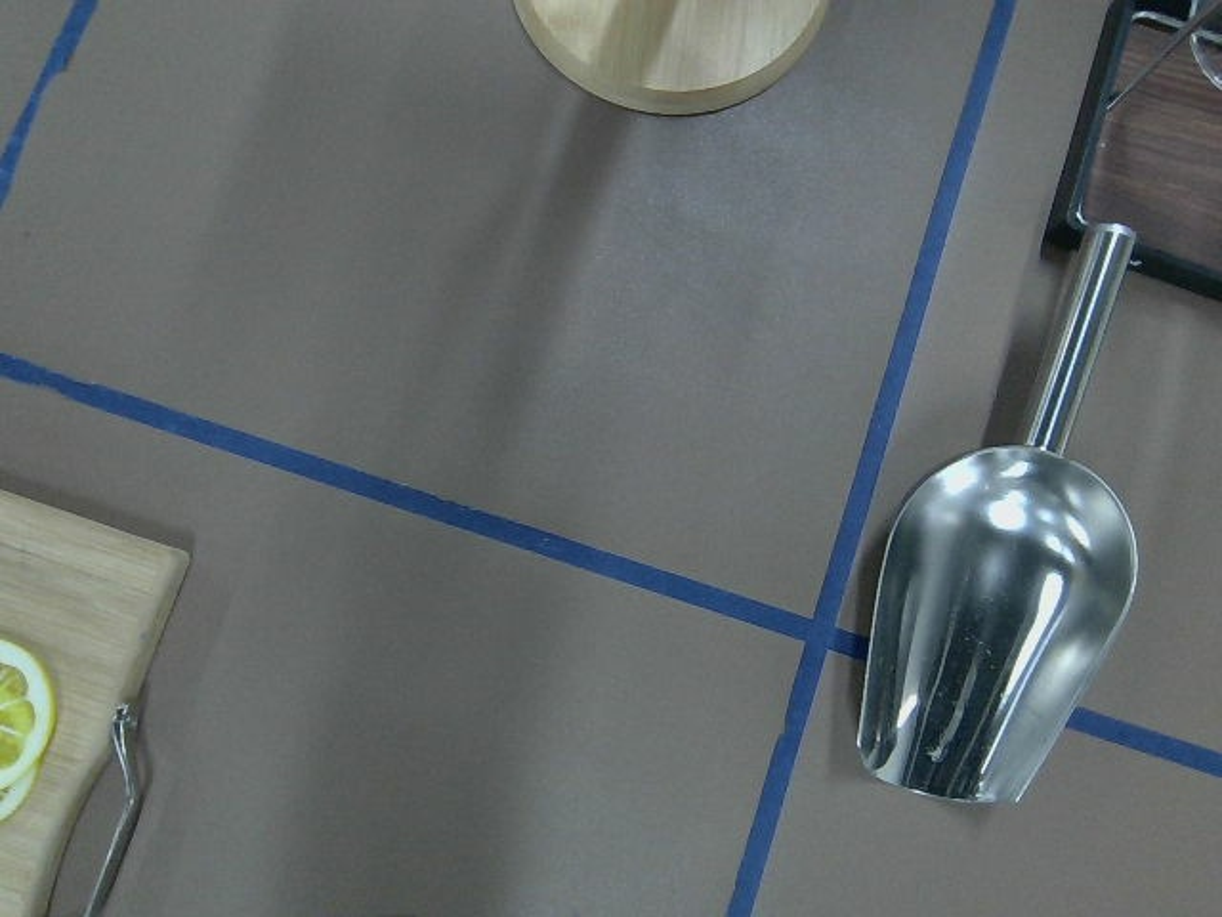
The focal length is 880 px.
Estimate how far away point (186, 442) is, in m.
0.371
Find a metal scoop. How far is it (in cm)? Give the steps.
Position in the image: (1007, 581)
Edges: (937, 472), (1135, 563)
Apparent size = √((1135 - 937)² + (563 - 472)²) = 218 px
Actual size ≈ 8.1 cm
Distance = focal length · actual size / apparent size = 880 · 8.1 / 218 = 32.7 cm
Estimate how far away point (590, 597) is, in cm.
37.0
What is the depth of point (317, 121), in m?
0.392
